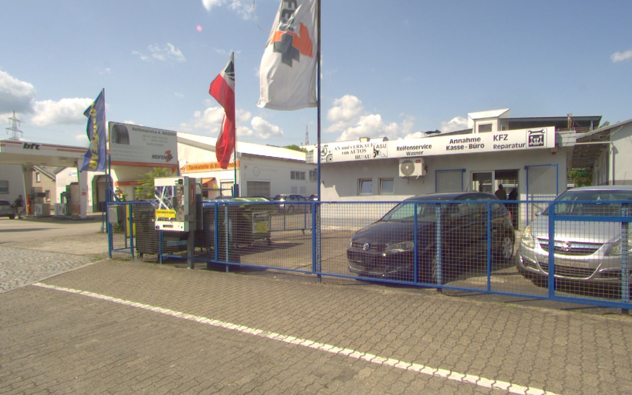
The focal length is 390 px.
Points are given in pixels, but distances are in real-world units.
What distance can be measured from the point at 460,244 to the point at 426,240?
459 mm

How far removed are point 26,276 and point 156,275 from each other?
252 centimetres

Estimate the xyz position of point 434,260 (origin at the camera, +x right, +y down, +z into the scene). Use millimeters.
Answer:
(1611, 827, 5222)

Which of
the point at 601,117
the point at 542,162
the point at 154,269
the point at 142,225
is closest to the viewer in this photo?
the point at 154,269

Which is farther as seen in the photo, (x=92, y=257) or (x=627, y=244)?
(x=92, y=257)

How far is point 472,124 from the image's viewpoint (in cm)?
7443

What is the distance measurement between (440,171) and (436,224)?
985 centimetres

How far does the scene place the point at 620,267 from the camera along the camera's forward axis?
474cm

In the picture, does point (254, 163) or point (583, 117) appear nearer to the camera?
point (254, 163)

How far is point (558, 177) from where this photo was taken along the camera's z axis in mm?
11963

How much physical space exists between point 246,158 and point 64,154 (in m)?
12.2

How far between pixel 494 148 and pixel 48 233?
18294mm

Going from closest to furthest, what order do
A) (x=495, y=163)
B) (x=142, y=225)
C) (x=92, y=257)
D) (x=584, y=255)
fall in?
(x=584, y=255), (x=142, y=225), (x=92, y=257), (x=495, y=163)

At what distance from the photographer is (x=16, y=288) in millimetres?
6766

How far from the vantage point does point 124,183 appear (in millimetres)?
38834

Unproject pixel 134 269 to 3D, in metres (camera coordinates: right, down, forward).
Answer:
(-3.60, 1.37, 7.93)

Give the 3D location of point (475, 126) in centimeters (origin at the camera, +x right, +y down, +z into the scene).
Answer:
(3041, -1299, 7349)

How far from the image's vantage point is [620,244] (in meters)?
4.78

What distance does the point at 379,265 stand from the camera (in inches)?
238

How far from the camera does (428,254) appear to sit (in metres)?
6.13

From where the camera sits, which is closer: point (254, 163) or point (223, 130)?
point (223, 130)

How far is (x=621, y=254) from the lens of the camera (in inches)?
191

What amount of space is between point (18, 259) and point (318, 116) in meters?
8.43
